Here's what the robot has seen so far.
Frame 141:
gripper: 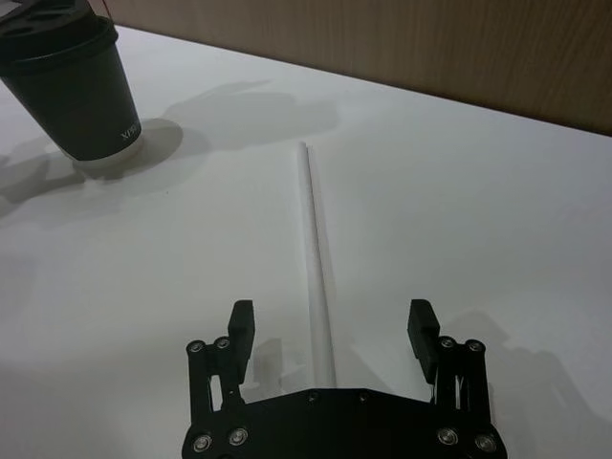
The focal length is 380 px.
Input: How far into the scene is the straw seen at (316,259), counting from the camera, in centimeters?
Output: 22.9cm
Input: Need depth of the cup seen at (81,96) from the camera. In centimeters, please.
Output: 26.1cm
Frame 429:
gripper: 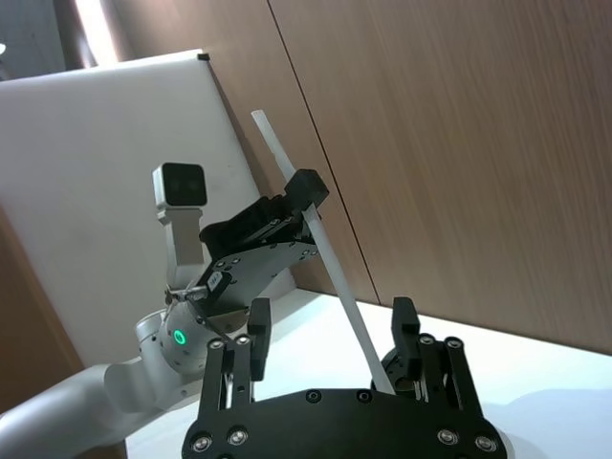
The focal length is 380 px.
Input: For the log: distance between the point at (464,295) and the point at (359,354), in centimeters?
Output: 19.5cm
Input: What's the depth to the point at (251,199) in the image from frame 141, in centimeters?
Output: 27.1cm
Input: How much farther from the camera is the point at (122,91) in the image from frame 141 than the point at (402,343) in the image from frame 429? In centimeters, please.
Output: 13.2cm
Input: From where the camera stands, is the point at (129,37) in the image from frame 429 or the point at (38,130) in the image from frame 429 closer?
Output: The point at (38,130) in the image from frame 429
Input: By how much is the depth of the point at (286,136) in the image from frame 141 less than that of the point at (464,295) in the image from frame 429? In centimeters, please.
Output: 24.8cm
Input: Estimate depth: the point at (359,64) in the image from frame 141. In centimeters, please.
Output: 38.1cm
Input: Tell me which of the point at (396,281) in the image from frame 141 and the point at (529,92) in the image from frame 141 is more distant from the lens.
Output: The point at (529,92) in the image from frame 141
